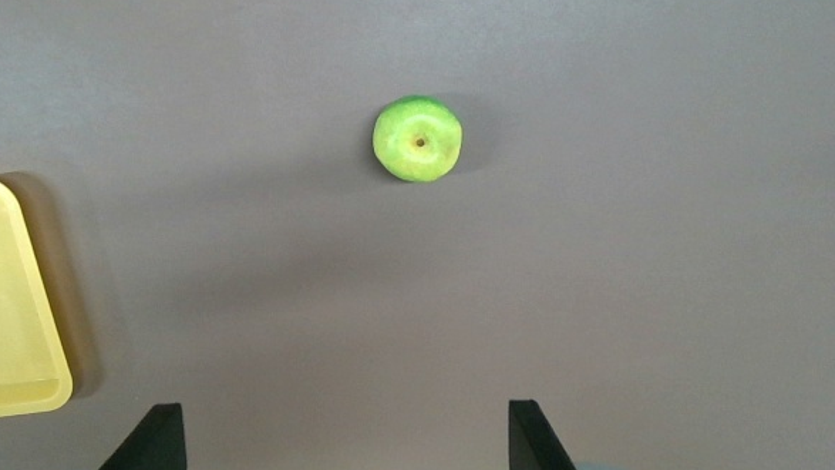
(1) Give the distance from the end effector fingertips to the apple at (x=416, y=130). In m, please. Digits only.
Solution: 0.35
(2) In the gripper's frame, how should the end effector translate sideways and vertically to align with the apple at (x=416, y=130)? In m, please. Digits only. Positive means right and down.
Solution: (0.04, -0.09)
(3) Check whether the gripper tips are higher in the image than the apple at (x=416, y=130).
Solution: no
